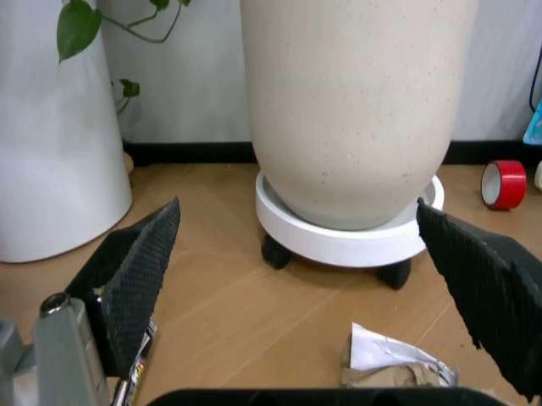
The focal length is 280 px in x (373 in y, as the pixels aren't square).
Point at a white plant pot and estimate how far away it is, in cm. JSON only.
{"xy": [354, 80], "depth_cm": 37.5}
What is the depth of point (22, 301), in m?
0.555
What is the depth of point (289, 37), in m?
0.402
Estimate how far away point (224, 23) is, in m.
0.880
